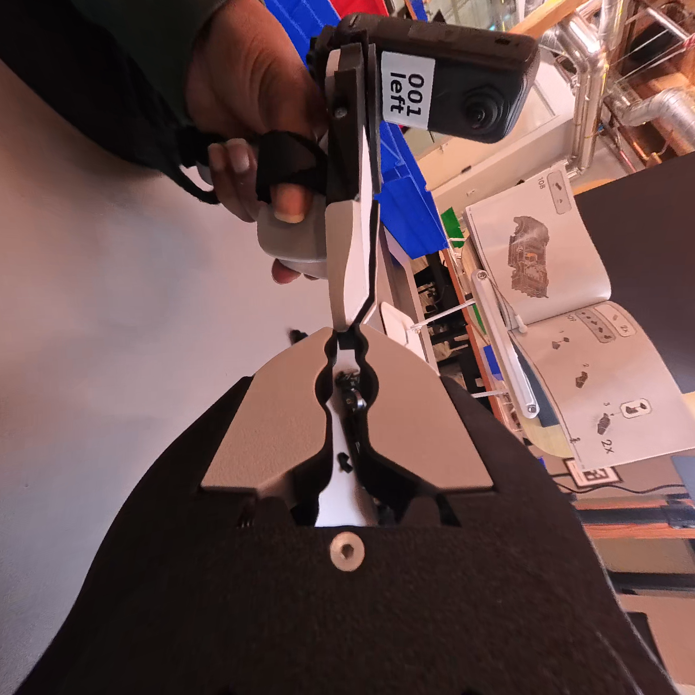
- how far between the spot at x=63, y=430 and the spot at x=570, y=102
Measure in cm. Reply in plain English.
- Straight-line distance, the spot at x=63, y=430 to the spot at x=570, y=102: 612.8 centimetres.
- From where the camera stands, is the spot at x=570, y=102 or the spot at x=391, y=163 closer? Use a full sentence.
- Of the spot at x=391, y=163 and the spot at x=570, y=102, the one nearer the lens is the spot at x=391, y=163.
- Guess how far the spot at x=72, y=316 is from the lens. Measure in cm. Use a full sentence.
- From where the picture was taken, the spot at x=72, y=316 is about 13.7 centimetres away.
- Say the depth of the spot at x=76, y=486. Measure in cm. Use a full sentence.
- Looking through the camera, the spot at x=76, y=486 is about 11.9 centimetres away.
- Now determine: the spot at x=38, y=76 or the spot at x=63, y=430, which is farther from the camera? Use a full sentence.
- Of the pair the spot at x=38, y=76 and the spot at x=63, y=430, the one farther out is the spot at x=38, y=76.
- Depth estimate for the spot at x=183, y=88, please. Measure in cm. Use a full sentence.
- From the look of it, the spot at x=183, y=88 is 15.7 centimetres from the camera.
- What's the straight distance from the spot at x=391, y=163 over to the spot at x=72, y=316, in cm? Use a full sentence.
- As the crow flies, the spot at x=391, y=163 to the spot at x=72, y=316 is 51.9 centimetres.
